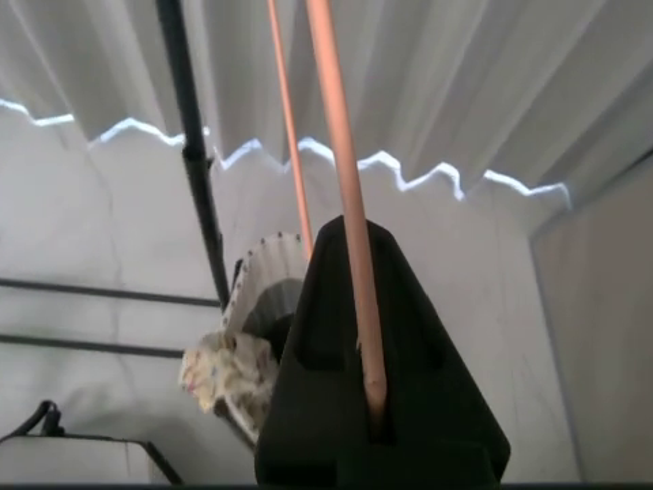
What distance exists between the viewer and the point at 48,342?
1.064 meters

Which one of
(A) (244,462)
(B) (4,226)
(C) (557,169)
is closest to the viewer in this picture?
(A) (244,462)

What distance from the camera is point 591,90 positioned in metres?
1.091

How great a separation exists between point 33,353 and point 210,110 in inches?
30.93

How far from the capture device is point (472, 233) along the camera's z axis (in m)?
1.379

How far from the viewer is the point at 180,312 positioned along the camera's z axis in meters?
1.146

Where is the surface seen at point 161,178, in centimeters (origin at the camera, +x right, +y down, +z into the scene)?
(-50.1, -20.0, 131.3)

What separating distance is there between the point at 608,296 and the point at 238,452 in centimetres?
98.5

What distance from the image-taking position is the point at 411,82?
1145 millimetres

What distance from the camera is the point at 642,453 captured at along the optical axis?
955mm

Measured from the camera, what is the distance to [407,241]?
1.332m

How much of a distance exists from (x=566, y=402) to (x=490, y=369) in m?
0.215

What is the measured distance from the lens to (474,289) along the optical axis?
1.298 metres

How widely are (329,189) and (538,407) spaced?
2.770ft

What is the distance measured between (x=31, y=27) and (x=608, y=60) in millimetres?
1369

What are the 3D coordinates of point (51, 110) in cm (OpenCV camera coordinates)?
(-85.0, -41.3, 131.9)

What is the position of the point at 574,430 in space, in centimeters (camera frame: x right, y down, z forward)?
(64.3, 48.2, 114.1)

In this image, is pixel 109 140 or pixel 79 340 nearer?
pixel 79 340

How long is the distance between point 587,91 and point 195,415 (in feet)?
4.099

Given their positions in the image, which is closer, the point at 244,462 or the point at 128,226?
the point at 244,462

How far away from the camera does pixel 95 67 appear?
1.170 metres

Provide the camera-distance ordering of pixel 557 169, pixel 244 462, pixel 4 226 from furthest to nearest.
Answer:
pixel 557 169
pixel 4 226
pixel 244 462

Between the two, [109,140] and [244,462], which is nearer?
[244,462]
